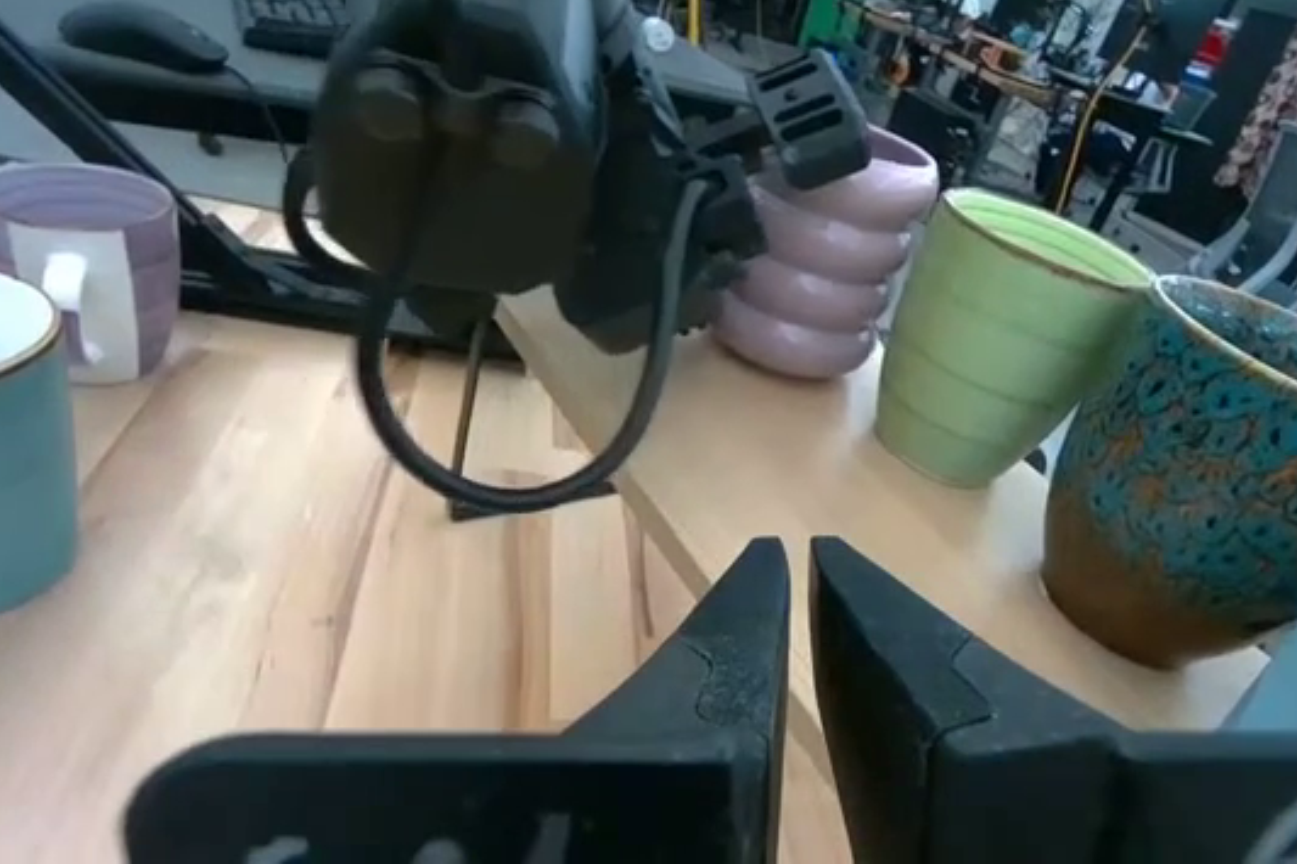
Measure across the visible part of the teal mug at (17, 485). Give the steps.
Real span ~ 13.3 cm
Opposite edges: (17, 283), (17, 604)
Apparent span = 604 - 283 = 321 px
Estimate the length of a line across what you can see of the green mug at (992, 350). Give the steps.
Real span ~ 12.2 cm
Opposite edges: (930, 476), (1058, 219)
Apparent span = sqrt((1058 - 930)**2 + (476 - 219)**2) = 287 px
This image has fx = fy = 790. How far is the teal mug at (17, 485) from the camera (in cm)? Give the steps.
Distance = focal length * real span / apparent span = 790 * 13.3 / 321 = 32.7 cm
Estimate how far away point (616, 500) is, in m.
0.496
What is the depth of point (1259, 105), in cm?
405.5
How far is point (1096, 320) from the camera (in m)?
0.275
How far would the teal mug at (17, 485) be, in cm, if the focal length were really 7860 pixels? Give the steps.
Distance = focal length * real span / apparent span = 7860 * 13.3 / 321 = 325.7 cm
